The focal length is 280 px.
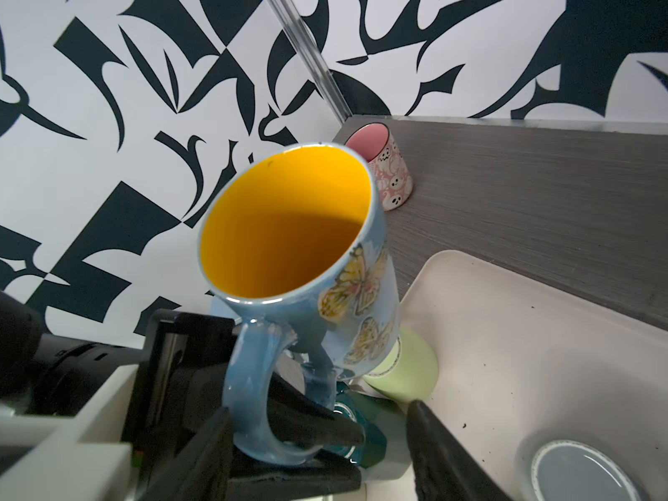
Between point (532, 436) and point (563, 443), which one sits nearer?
point (563, 443)

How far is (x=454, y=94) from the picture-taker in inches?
20.98

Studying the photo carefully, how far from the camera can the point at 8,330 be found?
0.12 m

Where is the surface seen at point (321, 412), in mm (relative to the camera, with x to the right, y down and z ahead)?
(-7, 75, 138)

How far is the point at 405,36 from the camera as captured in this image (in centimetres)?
50.4

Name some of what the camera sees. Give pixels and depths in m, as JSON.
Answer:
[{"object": "pale green upturned mug", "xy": [409, 368], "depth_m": 0.294}, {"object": "pink mug", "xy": [388, 182], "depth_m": 0.455}]

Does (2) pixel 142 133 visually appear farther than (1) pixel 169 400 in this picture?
Yes

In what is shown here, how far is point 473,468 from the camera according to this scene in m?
0.07

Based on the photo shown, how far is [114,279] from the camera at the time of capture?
1.875ft

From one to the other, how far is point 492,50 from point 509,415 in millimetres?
463

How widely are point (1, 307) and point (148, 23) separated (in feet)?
1.87

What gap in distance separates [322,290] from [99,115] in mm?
606

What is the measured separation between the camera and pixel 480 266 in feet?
1.25

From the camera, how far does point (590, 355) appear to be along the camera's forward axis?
0.29 metres

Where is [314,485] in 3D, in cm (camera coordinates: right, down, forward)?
(-0.8, 9.1, 11.5)

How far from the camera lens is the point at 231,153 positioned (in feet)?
2.11

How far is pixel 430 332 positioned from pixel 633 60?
382 mm

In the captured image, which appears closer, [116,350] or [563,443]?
[116,350]
